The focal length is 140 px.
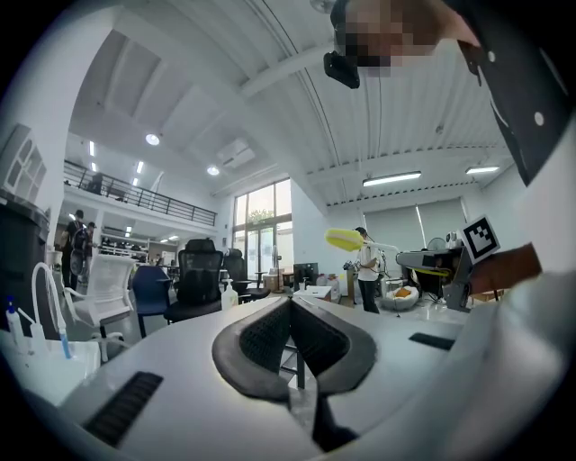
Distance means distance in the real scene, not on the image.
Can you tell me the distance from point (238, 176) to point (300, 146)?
15.431 ft

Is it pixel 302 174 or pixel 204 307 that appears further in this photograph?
pixel 302 174

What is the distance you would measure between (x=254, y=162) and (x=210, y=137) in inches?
80.01

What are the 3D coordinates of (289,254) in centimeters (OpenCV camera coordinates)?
(1.1, 88.6, 482.8)

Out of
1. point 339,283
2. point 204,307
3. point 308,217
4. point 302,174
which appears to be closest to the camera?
point 204,307

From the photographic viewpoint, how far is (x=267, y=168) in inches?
203.14

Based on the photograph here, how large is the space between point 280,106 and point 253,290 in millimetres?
2561

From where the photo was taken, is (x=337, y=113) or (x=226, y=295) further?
(x=337, y=113)

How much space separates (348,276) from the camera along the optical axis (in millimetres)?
3623

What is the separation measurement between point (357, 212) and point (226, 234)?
5642 mm

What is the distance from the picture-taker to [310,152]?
6.656ft

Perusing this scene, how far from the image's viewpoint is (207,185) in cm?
610.3

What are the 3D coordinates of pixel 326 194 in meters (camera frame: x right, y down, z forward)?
(0.990, -0.956, 3.478)

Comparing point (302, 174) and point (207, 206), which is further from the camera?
point (207, 206)

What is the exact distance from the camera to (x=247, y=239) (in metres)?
5.99

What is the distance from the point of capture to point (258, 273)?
7.606 ft

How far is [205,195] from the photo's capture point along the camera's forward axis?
242.24 inches

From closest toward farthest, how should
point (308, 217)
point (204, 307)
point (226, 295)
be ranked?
point (226, 295) < point (204, 307) < point (308, 217)

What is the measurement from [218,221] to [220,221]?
20.3cm

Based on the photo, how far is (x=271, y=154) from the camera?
1.67 meters

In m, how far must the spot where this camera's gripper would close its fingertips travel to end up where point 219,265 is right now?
1.61

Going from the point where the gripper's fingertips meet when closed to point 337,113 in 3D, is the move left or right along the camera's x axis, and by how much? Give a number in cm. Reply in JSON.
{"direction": "right", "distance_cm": 59.2}

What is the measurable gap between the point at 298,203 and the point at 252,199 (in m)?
2.62

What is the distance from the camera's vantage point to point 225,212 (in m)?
6.45

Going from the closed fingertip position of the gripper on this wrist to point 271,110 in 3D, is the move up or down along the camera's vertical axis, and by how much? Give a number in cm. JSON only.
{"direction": "up", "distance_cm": 145.7}

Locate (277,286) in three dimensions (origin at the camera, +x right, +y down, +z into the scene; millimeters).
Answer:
(-362, 1810, 4105)

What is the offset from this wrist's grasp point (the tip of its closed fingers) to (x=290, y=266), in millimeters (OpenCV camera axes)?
(34, 1263, 4584)
